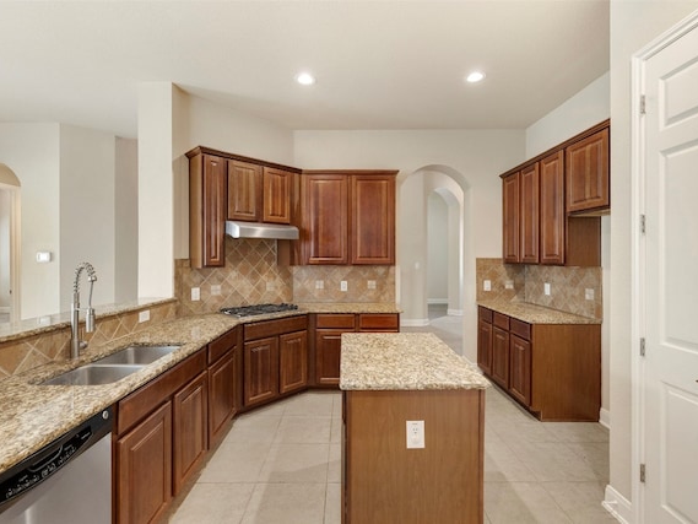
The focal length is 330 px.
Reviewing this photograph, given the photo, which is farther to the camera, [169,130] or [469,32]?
[169,130]

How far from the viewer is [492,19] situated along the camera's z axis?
2207 mm

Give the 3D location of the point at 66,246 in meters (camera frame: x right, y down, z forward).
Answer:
(-3.49, -0.20, 4.05)

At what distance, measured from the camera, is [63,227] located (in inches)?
158

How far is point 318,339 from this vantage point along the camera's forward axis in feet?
11.5

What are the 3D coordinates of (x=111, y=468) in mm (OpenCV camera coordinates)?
(-1006, 872, 1384)

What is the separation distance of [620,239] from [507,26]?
5.33 ft

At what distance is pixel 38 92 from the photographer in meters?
3.21

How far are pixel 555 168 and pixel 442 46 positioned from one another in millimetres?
1521

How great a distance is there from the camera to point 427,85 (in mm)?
3042

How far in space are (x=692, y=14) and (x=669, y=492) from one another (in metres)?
2.24

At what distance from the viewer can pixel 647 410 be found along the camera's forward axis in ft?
5.57

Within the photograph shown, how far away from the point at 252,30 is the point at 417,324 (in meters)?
5.88

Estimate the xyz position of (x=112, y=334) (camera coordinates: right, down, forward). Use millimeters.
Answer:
(-1619, 495, 2240)

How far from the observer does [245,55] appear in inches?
102

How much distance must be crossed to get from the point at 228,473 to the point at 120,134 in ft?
14.4

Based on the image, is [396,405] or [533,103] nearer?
[396,405]

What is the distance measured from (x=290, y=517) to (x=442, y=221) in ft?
29.5

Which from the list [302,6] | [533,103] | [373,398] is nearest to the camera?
[373,398]

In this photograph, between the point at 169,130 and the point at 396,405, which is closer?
the point at 396,405

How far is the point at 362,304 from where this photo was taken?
3.87 metres

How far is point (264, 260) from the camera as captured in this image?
151 inches

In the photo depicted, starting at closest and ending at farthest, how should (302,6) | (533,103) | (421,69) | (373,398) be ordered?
(373,398)
(302,6)
(421,69)
(533,103)
